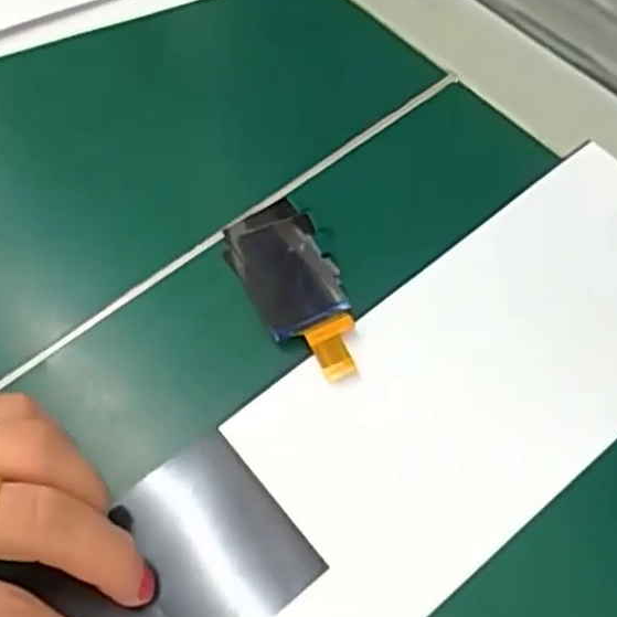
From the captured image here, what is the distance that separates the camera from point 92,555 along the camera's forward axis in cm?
20.5

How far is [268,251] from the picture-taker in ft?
0.905

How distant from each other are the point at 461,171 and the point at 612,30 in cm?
8.3

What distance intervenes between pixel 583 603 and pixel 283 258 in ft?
0.465

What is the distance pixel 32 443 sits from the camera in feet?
0.691

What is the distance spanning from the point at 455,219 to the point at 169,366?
11.7 centimetres

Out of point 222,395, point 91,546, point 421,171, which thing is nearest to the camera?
point 91,546

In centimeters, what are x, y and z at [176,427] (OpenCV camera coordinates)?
(-4.3, 3.8, 25.3)

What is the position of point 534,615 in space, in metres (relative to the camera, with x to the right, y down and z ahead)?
(0.064, 0.086, 0.222)

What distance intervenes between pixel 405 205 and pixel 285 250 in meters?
0.054

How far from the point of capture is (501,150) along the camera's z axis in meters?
0.304

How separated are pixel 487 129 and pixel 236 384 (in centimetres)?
14.4

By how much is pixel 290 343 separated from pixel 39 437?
0.086 m

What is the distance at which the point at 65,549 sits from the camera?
20.2 centimetres

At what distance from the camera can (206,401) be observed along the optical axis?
25.5cm

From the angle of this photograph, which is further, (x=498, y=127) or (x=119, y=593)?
(x=498, y=127)

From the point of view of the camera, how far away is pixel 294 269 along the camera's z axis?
27.2 cm

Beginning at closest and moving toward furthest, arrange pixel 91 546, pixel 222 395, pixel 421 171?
pixel 91 546 → pixel 222 395 → pixel 421 171

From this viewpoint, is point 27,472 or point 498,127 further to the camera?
point 498,127

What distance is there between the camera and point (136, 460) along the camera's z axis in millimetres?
253

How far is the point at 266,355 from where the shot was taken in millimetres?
262

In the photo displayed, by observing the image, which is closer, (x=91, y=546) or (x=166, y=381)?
(x=91, y=546)

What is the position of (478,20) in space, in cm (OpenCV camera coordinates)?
(7.5, -12.7, 34.3)
